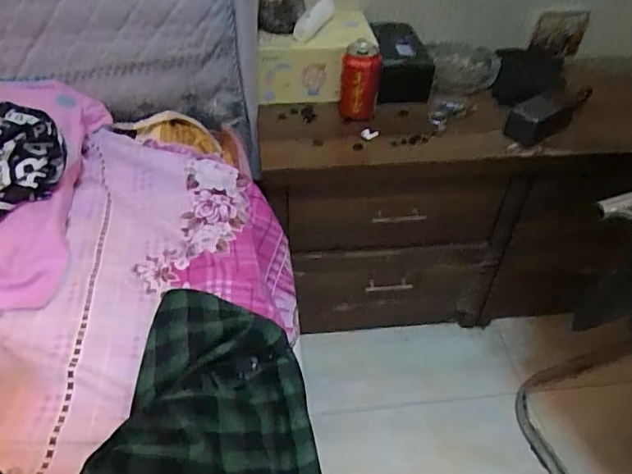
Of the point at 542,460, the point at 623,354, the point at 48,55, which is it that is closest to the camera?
the point at 48,55

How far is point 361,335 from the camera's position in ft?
3.66

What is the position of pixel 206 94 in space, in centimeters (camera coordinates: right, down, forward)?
(-18.9, -24.5, 87.3)

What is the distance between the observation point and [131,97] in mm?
848

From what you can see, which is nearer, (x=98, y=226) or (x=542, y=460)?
(x=98, y=226)

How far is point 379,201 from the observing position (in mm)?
856

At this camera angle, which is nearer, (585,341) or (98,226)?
(98,226)

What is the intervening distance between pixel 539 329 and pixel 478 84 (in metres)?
0.54

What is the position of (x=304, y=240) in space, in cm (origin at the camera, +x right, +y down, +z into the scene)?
(-2.2, 0.7, 92.4)

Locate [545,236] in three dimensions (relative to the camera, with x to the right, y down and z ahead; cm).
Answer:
(43.4, -0.1, 95.9)

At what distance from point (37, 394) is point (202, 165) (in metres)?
0.36

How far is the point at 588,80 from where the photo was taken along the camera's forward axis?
0.97 metres

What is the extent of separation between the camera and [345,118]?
2.806ft

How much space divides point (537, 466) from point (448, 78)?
28.49 inches

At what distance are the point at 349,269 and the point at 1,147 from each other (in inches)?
23.42

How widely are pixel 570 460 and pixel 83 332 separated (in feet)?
2.75

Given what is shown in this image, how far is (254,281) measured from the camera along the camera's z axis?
64.3 centimetres

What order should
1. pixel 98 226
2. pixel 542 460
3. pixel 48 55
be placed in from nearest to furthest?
pixel 98 226, pixel 48 55, pixel 542 460

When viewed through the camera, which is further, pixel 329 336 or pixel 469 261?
pixel 329 336

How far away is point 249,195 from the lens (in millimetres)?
736

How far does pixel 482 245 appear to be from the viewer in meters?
0.95

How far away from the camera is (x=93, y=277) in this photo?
625 millimetres

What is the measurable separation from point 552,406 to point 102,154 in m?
0.93
